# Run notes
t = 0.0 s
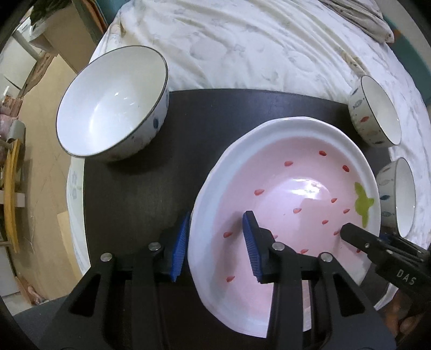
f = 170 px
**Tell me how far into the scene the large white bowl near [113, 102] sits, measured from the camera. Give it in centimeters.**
14.2

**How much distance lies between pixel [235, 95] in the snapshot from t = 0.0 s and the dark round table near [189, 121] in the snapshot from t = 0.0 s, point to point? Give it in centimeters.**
6.2

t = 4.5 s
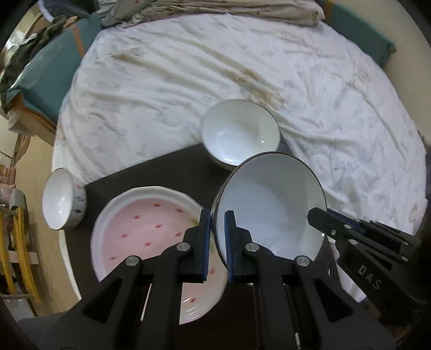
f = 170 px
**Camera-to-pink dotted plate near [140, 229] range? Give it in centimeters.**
21.5

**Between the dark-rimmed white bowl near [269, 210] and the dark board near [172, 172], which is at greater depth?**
dark board

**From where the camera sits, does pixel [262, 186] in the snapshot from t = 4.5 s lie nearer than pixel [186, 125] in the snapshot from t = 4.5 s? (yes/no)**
Yes

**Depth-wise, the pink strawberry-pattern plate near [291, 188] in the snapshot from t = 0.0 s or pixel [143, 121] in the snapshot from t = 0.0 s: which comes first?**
pixel [143, 121] in the snapshot from t = 0.0 s

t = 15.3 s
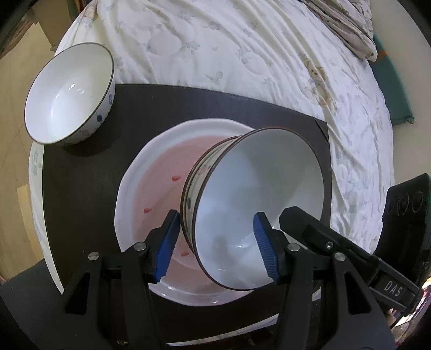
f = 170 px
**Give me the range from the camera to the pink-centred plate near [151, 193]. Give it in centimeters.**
14.5

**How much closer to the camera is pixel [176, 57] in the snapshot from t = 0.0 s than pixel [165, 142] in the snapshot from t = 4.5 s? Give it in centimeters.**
11.0

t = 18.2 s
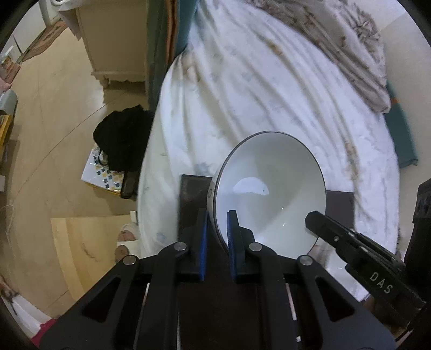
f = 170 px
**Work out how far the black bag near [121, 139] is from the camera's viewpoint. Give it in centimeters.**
38.3

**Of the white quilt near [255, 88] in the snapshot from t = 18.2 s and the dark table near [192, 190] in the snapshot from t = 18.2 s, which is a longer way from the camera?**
white quilt

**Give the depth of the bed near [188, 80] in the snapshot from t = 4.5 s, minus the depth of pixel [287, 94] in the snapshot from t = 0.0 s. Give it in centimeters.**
15.2

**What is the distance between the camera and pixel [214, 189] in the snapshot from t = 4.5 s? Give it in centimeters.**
25.6

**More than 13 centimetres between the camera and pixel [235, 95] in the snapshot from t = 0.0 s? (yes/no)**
Yes

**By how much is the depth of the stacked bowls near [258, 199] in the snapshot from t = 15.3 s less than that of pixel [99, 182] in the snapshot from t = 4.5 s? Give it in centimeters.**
11.4

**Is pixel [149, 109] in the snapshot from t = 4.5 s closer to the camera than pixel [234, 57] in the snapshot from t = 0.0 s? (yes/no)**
No

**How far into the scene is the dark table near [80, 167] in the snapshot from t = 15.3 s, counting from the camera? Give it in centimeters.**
14.2

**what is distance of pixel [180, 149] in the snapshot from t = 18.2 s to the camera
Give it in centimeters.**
23.1

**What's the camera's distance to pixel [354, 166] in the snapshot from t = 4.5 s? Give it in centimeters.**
23.9

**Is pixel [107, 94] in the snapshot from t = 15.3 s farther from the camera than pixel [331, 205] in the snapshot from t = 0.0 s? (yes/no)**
No

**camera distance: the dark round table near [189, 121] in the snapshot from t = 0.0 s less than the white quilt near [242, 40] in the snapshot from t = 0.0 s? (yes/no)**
Yes

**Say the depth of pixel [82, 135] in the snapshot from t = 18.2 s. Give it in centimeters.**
57.7

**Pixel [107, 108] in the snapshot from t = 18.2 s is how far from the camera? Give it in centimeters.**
63.6

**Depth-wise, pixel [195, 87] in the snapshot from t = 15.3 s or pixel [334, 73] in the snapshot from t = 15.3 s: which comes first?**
pixel [195, 87] in the snapshot from t = 15.3 s

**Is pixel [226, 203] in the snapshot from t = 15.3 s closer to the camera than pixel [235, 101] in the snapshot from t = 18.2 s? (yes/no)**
Yes

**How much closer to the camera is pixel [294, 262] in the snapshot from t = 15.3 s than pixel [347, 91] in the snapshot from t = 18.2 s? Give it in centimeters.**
42.6

